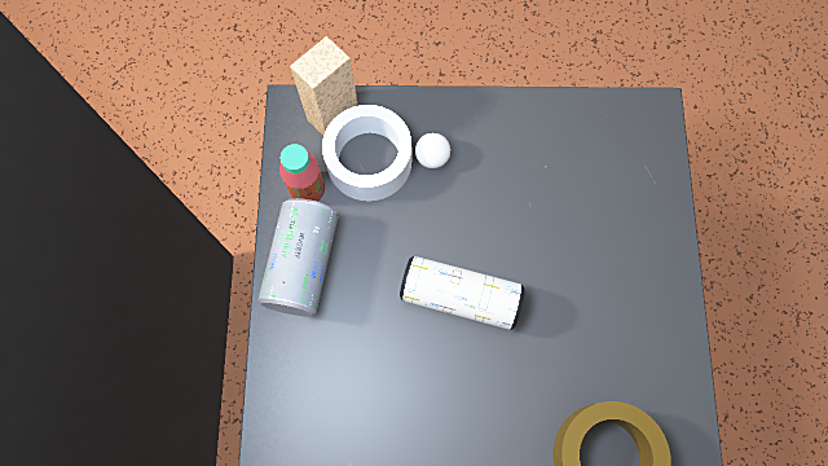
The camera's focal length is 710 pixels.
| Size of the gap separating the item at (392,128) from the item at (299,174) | 0.009 meters |
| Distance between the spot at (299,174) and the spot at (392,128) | 0.132 meters |
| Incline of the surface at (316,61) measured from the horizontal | 0 deg |
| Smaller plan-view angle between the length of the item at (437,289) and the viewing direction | 75 deg |
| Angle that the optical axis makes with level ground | 73 deg |
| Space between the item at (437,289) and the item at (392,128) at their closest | 0.088 meters |
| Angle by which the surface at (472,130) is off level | 0 deg |
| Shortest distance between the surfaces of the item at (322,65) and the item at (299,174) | 0.046 meters |
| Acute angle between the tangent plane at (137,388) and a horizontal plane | 90 deg |
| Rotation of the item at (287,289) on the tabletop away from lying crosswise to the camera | 79 deg |
